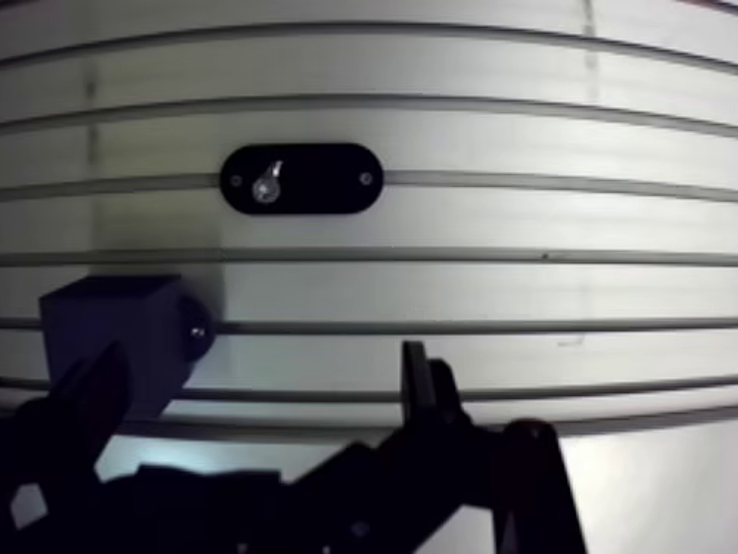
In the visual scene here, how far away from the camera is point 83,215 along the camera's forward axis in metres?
0.362

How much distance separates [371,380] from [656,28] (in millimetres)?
330

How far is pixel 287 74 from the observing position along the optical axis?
348 mm

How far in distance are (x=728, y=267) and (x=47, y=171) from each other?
51.8 cm

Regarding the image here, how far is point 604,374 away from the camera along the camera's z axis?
0.390 metres

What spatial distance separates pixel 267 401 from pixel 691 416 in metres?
0.337

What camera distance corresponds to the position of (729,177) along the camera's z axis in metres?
0.364

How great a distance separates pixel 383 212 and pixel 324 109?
78 mm

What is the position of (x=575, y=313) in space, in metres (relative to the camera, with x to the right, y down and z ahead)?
(0.146, 0.025, 0.381)

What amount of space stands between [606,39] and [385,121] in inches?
6.67

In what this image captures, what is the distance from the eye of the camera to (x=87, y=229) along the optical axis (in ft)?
1.194

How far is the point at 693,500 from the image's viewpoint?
0.403m

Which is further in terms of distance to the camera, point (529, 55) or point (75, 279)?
point (75, 279)

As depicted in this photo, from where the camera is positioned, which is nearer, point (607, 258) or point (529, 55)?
point (529, 55)

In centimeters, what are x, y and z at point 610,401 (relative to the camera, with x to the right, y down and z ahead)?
(18.4, 9.4, 39.5)

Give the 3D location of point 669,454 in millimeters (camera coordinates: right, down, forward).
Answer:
(243, 142, 393)

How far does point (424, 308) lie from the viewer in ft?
1.241

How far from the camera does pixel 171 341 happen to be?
342mm

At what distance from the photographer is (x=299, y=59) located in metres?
0.347

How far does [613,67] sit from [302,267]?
25.8 centimetres
